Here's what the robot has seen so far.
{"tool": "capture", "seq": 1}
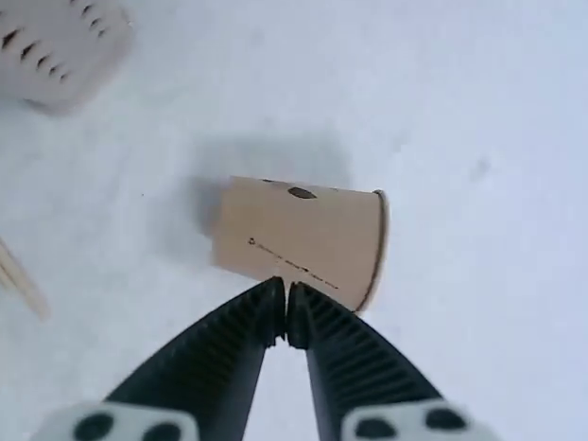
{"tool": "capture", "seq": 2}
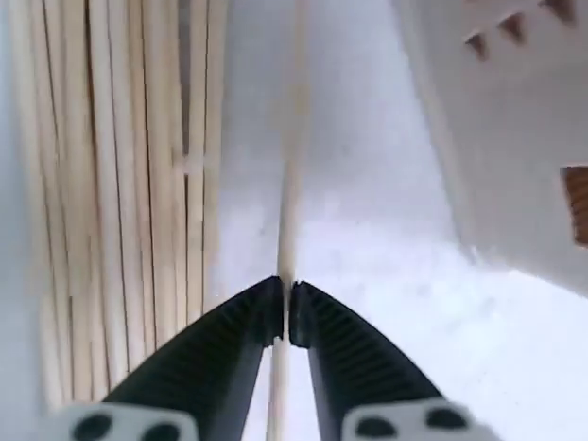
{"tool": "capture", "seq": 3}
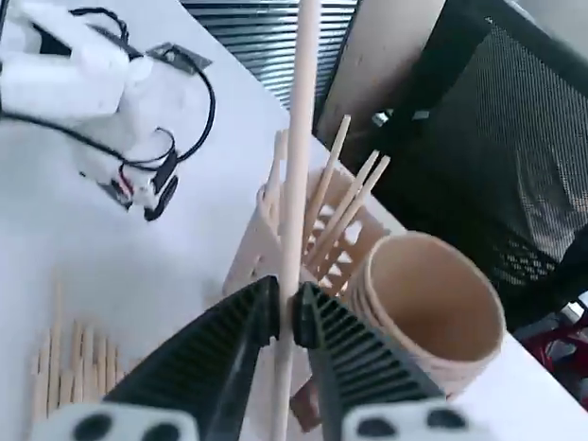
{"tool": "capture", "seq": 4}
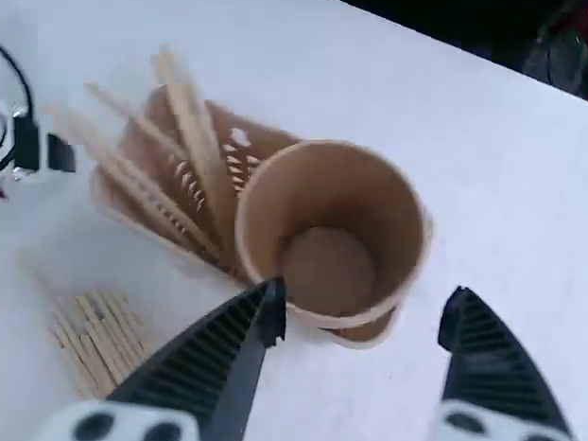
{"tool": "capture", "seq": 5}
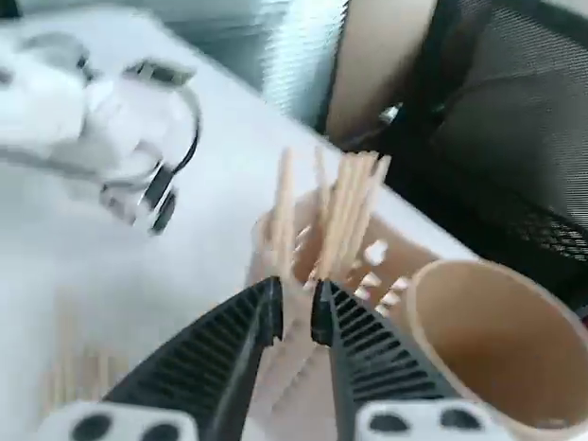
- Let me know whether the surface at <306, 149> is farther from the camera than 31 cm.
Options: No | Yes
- Yes
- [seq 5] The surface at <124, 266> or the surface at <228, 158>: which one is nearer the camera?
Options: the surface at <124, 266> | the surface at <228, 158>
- the surface at <124, 266>
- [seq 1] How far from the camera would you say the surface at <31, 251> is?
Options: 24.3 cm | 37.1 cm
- 24.3 cm
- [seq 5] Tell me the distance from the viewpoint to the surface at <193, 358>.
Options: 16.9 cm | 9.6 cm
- 9.6 cm
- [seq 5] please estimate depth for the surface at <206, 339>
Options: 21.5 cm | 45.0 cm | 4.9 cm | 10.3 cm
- 10.3 cm
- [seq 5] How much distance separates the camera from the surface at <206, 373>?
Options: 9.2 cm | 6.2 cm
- 9.2 cm
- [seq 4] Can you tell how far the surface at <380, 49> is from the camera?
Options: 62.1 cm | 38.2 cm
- 38.2 cm
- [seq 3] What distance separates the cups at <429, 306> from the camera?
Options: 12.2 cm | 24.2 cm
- 24.2 cm
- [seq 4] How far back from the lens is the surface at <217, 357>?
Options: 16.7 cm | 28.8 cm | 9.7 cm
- 9.7 cm
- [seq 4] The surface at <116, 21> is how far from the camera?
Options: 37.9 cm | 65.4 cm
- 37.9 cm
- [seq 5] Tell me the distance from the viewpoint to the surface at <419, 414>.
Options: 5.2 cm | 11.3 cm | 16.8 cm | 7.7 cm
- 7.7 cm
